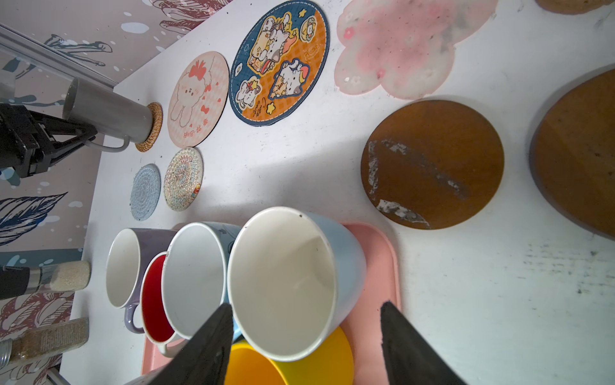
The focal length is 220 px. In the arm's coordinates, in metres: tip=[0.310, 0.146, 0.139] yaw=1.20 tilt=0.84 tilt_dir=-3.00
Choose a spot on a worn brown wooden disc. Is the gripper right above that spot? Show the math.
Worn brown wooden disc: at (432, 163)
Spot straight below the gripper: (327, 303)
Offset right in the image ≈ 0.060 m
Offset up in the image ≈ 0.094 m
Image right, in the arm's axes = (cos(yaw), sin(yaw)) = (cos(1.20), sin(1.20)) = (0.362, 0.932)
Image up, in the arm's axes = (-sin(yaw), cos(yaw)) = (-0.932, 0.362)
Move = offset right × image right + offset up × image up = 0.060 × (0.362, 0.932) + 0.094 × (-0.932, 0.362) = (-0.066, 0.090) m
New position = tip + move = (0.310, 0.146) + (-0.066, 0.090) = (0.244, 0.236) m
Length of the move = √((-0.066)² + 0.090²) = 0.112 m
Lined up (within 0.02 m)? 0.112 ≥ 0.02, so no
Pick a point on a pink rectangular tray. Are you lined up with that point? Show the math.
Pink rectangular tray: at (380, 266)
Spot straight below the gripper: (327, 303)
Offset right in the image ≈ 0.009 m
Offset up in the image ≈ 0.012 m
Image right, in the arm's axes = (cos(yaw), sin(yaw)) = (cos(1.20), sin(1.20)) = (0.362, 0.932)
Image up, in the arm's axes = (-sin(yaw), cos(yaw)) = (-0.932, 0.362)
Move = offset right × image right + offset up × image up = 0.009 × (0.362, 0.932) + 0.012 × (-0.932, 0.362) = (-0.008, 0.013) m
New position = tip + move = (0.310, 0.146) + (-0.008, 0.013) = (0.302, 0.159) m
Length of the move = √((-0.008)² + 0.013²) = 0.015 m
Lined up (within 0.02 m)? 0.015 < 0.02, so yes
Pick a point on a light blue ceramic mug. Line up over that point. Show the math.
Light blue ceramic mug: at (347, 263)
Spot straight below the gripper: (327, 303)
Offset right in the image ≈ 0.007 m
Offset up in the image ≈ 0.019 m
Image right, in the arm's axes = (cos(yaw), sin(yaw)) = (cos(1.20), sin(1.20)) = (0.362, 0.932)
Image up, in the arm's axes = (-sin(yaw), cos(yaw)) = (-0.932, 0.362)
Move = offset right × image right + offset up × image up = 0.007 × (0.362, 0.932) + 0.019 × (-0.932, 0.362) = (-0.015, 0.013) m
New position = tip + move = (0.310, 0.146) + (-0.015, 0.013) = (0.295, 0.159) m
Length of the move = √((-0.015)² + 0.013²) = 0.01985 m
Lined up before moving (within 0.02 m)? 0.01985 < 0.02, so yes
